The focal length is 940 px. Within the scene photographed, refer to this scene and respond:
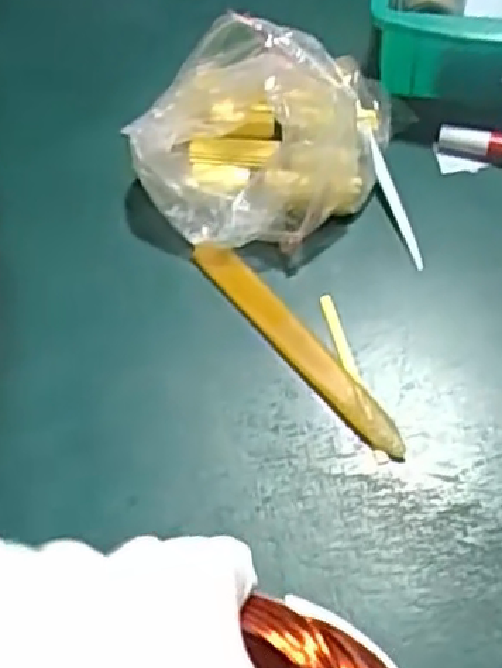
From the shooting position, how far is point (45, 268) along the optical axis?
1.835 feet

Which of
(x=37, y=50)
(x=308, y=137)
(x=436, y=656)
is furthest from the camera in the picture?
(x=37, y=50)

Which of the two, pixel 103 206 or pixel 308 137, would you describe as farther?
pixel 103 206

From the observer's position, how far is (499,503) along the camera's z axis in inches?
18.00

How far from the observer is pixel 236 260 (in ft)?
1.69

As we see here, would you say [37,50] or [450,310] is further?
[37,50]

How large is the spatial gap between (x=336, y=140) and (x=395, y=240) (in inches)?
2.60

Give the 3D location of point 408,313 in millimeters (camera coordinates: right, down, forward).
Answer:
(86, -11, 509)

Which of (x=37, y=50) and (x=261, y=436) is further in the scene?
(x=37, y=50)

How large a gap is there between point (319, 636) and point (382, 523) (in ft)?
0.64

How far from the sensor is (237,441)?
48.6 cm

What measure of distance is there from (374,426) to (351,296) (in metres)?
0.08

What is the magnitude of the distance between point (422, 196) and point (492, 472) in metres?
0.17

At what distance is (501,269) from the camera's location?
51.1cm

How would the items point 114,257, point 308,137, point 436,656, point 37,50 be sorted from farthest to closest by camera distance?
point 37,50, point 114,257, point 308,137, point 436,656

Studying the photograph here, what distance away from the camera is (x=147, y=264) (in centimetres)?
53.9

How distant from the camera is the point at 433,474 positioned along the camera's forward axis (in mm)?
467

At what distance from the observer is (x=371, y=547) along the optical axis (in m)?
0.46

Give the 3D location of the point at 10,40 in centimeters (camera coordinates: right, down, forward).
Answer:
(-16.1, -19.7, 62.4)

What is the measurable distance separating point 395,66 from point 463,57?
0.137 ft

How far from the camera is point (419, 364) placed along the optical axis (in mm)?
491

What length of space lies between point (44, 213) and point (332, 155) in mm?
181

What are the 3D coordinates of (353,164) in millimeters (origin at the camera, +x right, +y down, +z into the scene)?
(58, -96, 520)
